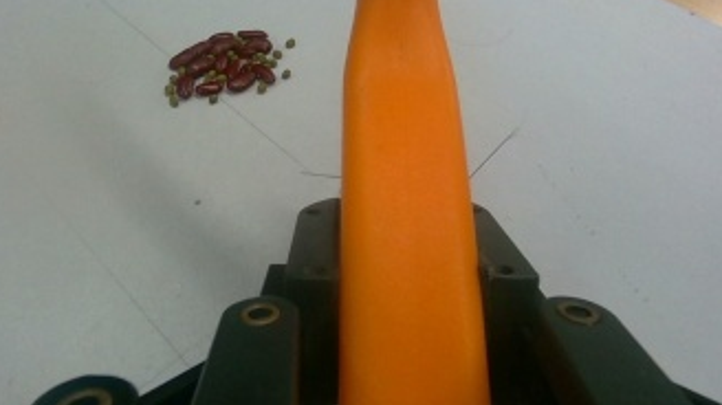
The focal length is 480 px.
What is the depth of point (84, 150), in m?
0.218
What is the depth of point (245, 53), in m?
0.260
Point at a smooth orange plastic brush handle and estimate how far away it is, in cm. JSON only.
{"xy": [414, 403], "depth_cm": 6.9}
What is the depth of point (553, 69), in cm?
28.5
